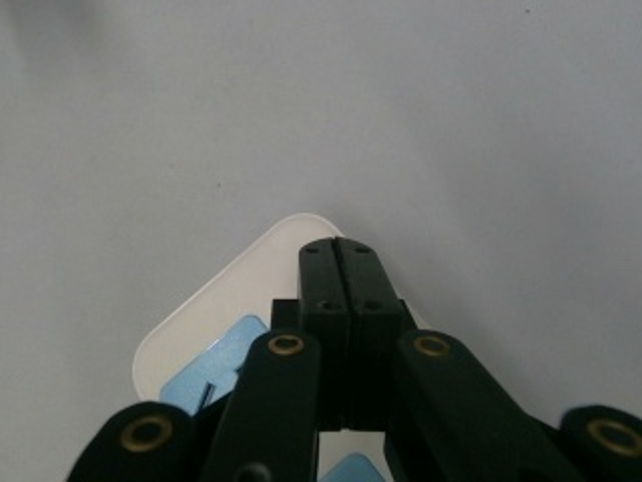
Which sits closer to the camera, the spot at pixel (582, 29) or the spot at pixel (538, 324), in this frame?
the spot at pixel (538, 324)

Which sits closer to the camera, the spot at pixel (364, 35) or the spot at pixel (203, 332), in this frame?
the spot at pixel (203, 332)

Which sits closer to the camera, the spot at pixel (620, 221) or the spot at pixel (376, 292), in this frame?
the spot at pixel (376, 292)

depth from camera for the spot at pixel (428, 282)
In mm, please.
around 138 millimeters

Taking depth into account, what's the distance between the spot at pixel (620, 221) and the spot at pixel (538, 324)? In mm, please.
around 39 millimeters

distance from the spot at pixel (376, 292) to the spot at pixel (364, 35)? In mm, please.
around 124 millimeters

